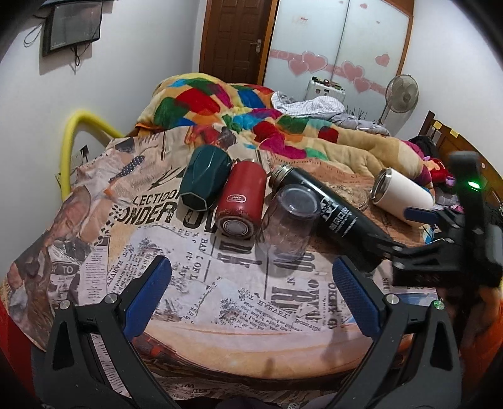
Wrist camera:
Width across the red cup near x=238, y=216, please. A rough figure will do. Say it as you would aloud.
five centimetres
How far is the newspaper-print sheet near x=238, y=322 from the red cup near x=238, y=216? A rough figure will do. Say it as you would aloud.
twelve centimetres
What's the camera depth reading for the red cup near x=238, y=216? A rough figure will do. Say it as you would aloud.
twenty-two centimetres
